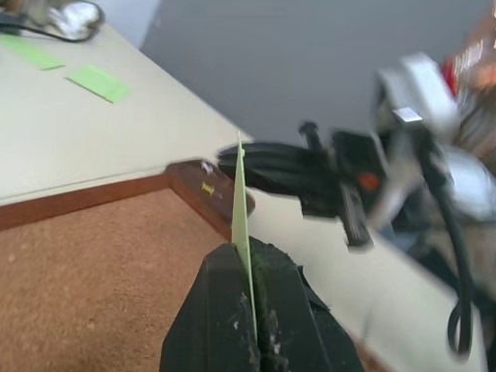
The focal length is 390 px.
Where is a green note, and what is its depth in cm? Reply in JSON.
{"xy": [91, 78], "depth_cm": 50.5}
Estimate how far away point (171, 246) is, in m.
0.293
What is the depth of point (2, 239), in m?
0.219
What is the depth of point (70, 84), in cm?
46.2
